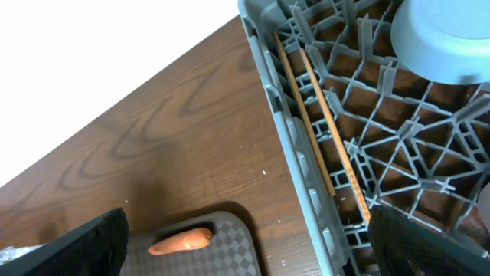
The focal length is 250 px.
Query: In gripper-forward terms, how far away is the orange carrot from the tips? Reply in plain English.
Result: For the fingertips to be even with the orange carrot, the arm must advance 19.3 centimeters.
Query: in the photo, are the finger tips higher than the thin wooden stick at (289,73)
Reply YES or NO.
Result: NO.
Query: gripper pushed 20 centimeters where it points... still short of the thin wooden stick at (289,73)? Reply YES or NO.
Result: YES
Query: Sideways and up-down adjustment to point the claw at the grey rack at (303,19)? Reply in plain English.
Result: To aim the arm at the grey rack, jog it 6.8 centimeters to the right and 7.6 centimeters up.
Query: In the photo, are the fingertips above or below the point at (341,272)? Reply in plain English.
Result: The fingertips appear above the point at (341,272) in the photo.
